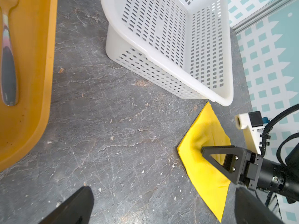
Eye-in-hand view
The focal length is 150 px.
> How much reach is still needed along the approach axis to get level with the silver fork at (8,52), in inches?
4.8 in
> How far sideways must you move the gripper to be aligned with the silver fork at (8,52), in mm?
175 mm to the left
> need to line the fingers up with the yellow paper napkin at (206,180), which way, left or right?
right
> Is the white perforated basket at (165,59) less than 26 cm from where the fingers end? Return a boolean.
true
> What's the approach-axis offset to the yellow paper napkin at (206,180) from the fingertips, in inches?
7.2 in
